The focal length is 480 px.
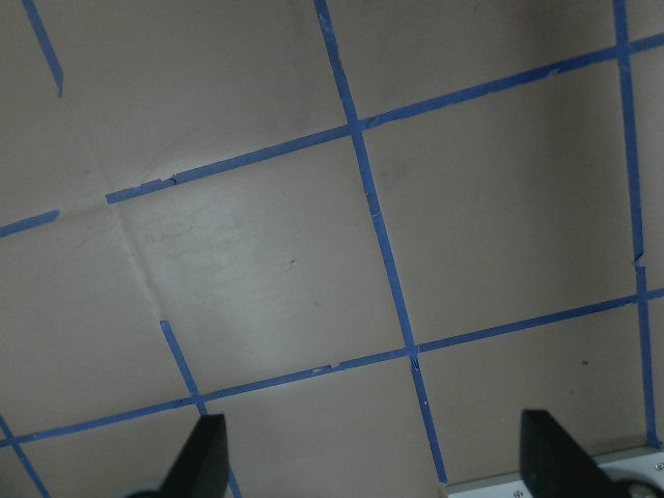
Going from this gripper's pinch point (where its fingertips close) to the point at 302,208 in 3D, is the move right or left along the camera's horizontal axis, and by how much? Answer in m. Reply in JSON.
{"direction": "left", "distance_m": 0.043}

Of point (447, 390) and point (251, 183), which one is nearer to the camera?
point (251, 183)

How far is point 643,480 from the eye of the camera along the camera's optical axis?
1.814 feet

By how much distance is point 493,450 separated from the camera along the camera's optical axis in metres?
0.555

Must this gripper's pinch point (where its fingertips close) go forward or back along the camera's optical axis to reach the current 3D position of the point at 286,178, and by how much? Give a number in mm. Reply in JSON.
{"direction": "forward", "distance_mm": 300}

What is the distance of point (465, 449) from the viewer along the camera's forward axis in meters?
0.556

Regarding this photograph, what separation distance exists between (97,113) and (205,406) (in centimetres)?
33.0

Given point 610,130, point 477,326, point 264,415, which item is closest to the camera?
point 610,130

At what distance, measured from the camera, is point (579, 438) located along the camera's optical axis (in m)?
0.546

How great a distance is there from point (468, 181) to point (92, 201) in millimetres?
365

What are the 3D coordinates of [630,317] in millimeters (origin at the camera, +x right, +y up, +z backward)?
(305, -71, -496)

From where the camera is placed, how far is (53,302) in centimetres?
51.1

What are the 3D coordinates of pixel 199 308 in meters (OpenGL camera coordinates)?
(-0.142, -0.063, -0.508)

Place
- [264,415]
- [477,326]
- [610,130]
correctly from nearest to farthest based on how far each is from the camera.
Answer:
[610,130] < [477,326] < [264,415]

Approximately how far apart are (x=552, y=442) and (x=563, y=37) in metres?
0.395

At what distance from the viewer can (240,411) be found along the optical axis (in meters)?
0.549

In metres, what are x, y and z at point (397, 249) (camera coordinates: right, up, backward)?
(0.063, 0.000, -0.480)

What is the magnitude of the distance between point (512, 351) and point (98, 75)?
0.488 metres

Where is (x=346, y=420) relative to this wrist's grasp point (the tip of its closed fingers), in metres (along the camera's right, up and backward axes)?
(0.002, -0.138, -0.389)

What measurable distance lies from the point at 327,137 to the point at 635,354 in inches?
15.55

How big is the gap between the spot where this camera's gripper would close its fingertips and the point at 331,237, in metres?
0.325

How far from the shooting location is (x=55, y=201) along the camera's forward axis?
1.559ft

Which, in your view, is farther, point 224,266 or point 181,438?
point 181,438

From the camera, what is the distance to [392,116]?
438mm

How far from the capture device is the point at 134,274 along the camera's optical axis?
49.8 cm

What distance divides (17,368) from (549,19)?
0.646 m
